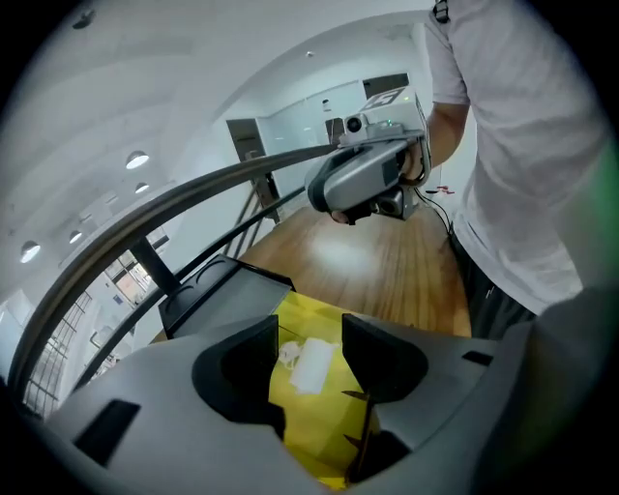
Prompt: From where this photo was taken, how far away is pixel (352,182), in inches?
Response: approximately 3.6in

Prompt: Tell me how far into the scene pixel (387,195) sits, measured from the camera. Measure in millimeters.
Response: approximately 144mm

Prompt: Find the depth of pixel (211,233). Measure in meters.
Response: approximately 2.371m

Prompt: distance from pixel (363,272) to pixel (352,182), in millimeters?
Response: approximately 240mm

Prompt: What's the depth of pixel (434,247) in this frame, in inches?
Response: approximately 11.4in

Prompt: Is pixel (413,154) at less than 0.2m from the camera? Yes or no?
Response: yes

